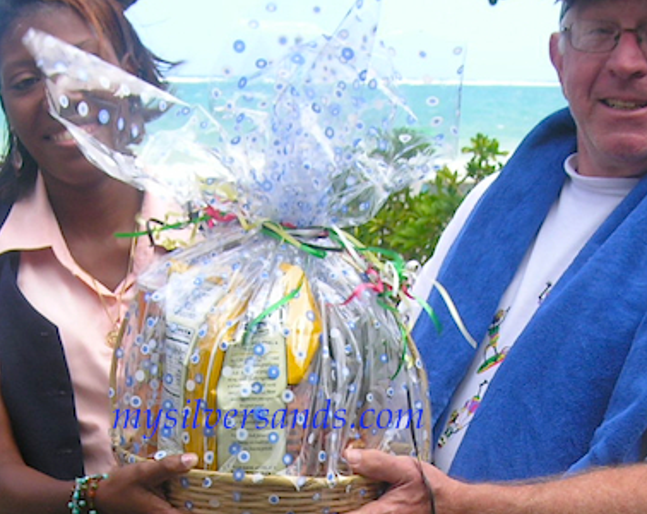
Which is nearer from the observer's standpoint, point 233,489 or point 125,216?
point 233,489

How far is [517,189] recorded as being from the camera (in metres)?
2.13

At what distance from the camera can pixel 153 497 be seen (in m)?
1.63

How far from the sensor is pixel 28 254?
195 centimetres

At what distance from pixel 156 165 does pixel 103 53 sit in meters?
0.27

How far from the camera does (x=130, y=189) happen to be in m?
2.08

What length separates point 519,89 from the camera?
217ft

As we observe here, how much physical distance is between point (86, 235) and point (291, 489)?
0.71 meters

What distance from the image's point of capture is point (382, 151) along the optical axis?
5.94 feet

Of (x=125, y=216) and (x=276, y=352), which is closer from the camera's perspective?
(x=276, y=352)

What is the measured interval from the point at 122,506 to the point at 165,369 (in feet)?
0.71

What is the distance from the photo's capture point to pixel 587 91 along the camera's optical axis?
6.26ft

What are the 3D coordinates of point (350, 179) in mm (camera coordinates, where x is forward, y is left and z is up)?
(1774, -41, 120)

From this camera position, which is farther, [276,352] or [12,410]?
[12,410]

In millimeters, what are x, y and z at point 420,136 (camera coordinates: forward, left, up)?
(1876, -158, 197)

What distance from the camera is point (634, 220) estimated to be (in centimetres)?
180

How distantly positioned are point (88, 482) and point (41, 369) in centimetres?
22

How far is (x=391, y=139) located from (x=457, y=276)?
0.38 metres

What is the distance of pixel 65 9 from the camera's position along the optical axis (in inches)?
76.6

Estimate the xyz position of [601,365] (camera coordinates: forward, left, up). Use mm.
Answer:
(1726, -421, -164)

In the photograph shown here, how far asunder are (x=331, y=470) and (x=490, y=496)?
0.24 m
